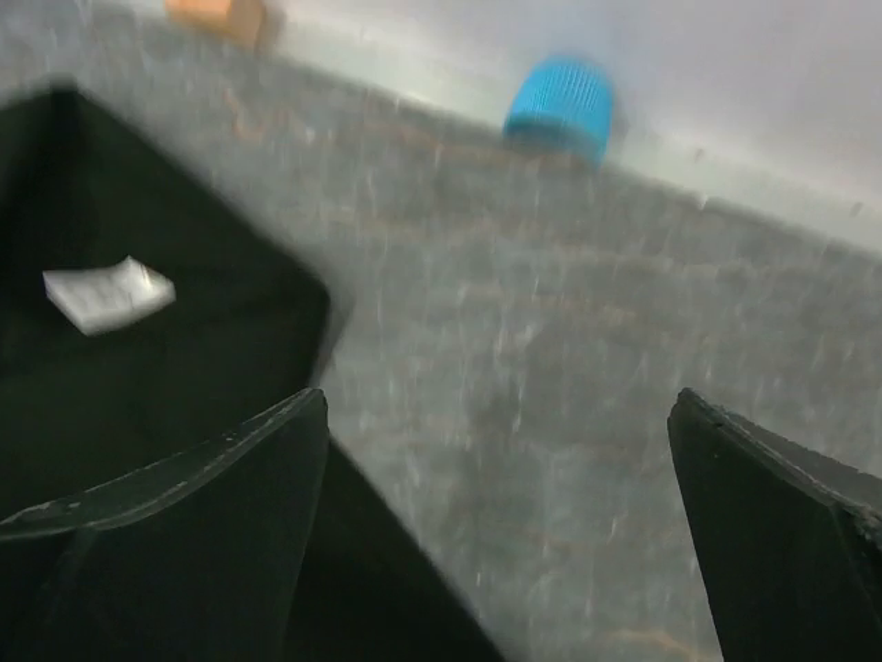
length the white label at pixel column 104, row 297 please
[inches]
about 1.6 in

What's the distance from my viewpoint to the white label at pixel column 104, row 297? [inches]
about 8.7 in

